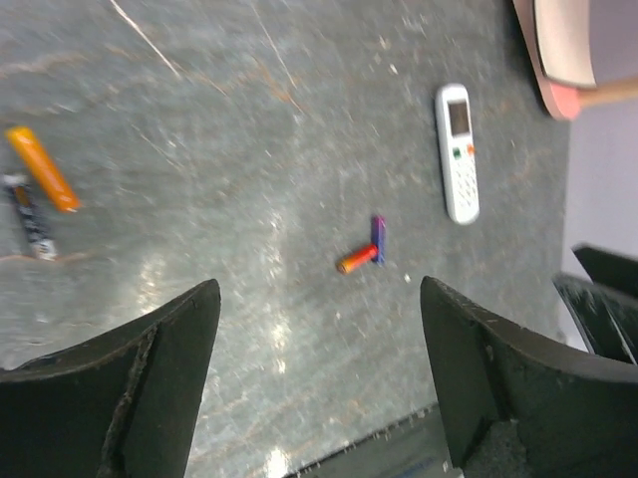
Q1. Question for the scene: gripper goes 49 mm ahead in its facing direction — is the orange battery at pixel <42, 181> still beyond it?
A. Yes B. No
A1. A. Yes

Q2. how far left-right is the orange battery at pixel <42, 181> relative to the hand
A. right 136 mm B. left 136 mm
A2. B. left 136 mm

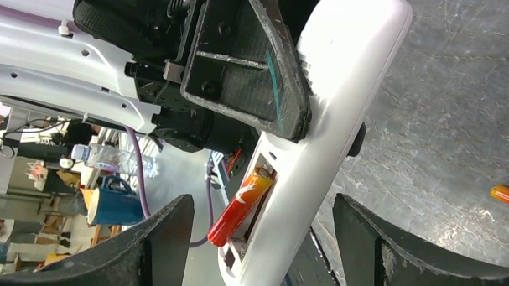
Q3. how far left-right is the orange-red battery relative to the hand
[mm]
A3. Left 8 mm.

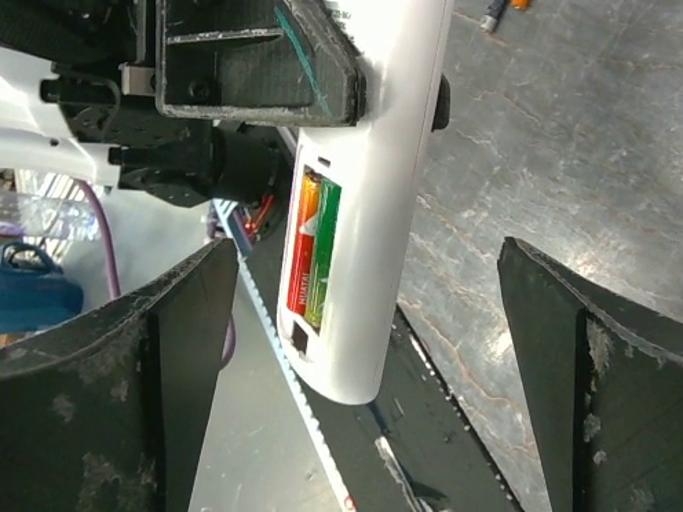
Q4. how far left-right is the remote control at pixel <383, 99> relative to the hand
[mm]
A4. Right 5 mm.

